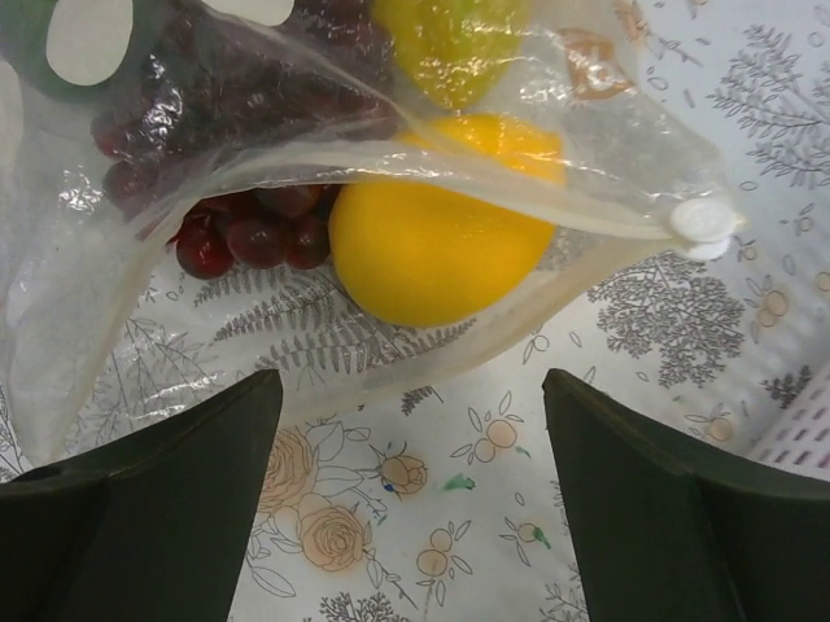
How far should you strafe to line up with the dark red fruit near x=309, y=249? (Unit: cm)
Just about 3.9 cm left.
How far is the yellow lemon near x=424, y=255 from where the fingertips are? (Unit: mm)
Approximately 39 mm.
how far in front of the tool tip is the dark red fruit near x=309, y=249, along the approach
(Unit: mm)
63 mm along the approach axis.
